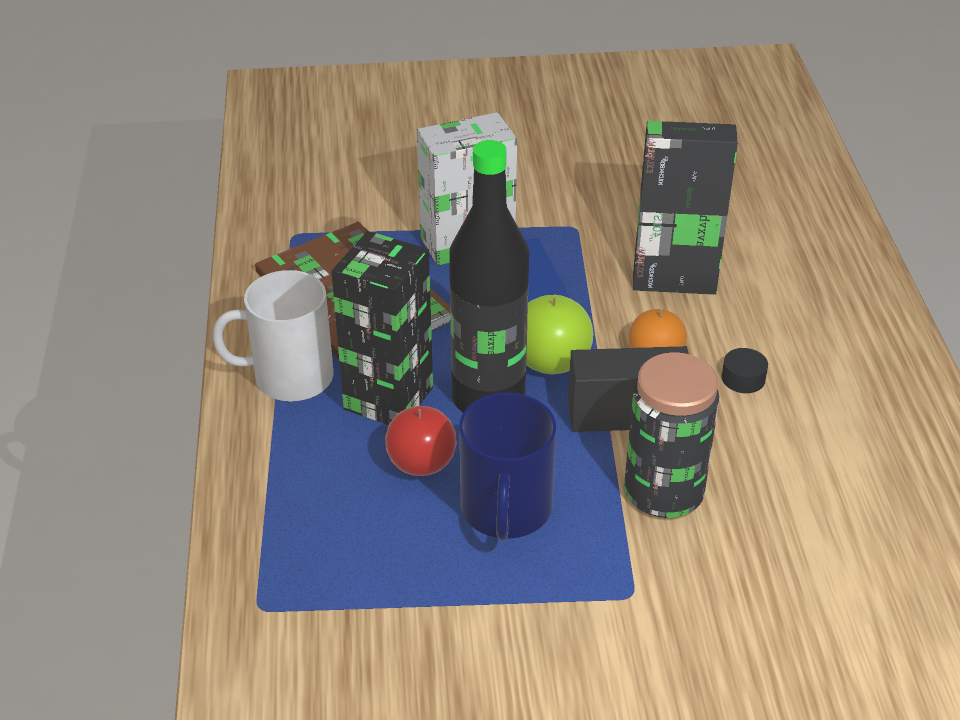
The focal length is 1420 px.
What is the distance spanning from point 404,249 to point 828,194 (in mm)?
633

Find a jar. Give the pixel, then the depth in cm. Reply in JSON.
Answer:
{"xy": [671, 434], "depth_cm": 126.0}

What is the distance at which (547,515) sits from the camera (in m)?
1.334

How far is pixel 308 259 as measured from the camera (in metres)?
1.616

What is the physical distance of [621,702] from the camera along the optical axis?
1188mm

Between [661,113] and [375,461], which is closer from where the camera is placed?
[375,461]

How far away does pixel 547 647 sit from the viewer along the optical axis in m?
1.230

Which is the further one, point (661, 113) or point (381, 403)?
point (661, 113)

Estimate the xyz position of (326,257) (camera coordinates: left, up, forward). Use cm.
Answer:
(17.5, 11.7, 161.9)

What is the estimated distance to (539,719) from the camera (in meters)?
1.176

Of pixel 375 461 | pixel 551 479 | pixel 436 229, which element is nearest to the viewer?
pixel 551 479

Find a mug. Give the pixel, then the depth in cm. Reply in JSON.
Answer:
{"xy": [284, 345], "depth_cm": 140.9}

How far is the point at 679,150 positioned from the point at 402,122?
50.3 cm

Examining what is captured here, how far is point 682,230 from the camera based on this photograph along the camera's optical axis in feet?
5.027

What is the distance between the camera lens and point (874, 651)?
1.227 m

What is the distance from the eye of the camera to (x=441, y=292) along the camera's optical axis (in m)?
1.591

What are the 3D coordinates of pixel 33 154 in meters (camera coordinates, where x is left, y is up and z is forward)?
(0.907, 0.417, 2.881)

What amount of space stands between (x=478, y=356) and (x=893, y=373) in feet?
1.476

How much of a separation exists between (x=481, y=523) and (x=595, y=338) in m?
0.303
